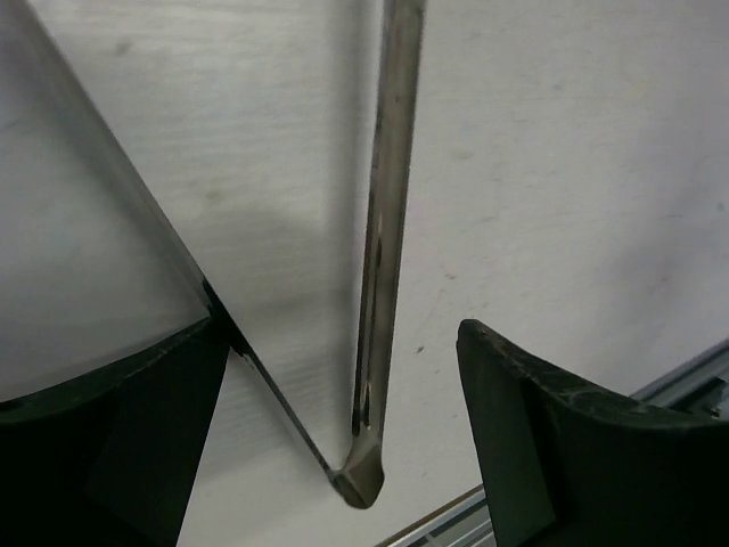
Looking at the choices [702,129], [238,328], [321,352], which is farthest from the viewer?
[702,129]

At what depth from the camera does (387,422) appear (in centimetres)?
21.4

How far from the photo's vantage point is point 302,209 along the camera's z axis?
151mm

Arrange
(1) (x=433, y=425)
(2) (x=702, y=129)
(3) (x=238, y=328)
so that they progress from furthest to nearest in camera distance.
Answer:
(2) (x=702, y=129), (1) (x=433, y=425), (3) (x=238, y=328)

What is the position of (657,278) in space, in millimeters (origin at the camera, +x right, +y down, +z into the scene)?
(217, 0, 318)

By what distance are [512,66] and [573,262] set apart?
0.12 meters

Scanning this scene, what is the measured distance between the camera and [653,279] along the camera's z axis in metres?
0.32

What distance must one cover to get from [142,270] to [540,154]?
17.4 centimetres

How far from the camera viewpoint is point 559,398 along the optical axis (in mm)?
82

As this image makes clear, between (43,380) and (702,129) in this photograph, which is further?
(702,129)

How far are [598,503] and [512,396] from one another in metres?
0.03

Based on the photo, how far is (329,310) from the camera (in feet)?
0.57

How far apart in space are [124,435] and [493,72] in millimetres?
173

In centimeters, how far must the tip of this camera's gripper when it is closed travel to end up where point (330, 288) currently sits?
2.4

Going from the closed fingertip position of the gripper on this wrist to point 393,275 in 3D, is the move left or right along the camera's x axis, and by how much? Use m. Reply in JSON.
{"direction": "right", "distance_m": 0.020}

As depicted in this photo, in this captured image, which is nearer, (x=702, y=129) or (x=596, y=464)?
(x=596, y=464)

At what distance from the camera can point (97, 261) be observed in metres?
0.12

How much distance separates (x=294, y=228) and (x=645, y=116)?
0.21 m

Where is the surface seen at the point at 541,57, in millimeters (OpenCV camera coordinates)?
(78, -92, 185)

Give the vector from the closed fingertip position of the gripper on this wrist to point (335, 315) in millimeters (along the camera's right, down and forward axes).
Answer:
(-3, -2, 25)

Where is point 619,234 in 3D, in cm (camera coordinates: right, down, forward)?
(15.9, -2.7, 26.8)

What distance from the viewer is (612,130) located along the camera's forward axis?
0.23m

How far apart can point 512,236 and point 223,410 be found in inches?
5.94

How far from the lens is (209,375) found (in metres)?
0.13

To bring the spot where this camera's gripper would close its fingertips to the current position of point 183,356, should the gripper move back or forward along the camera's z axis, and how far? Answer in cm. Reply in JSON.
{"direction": "back", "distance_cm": 3.8}

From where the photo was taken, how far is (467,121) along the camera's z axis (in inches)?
6.94
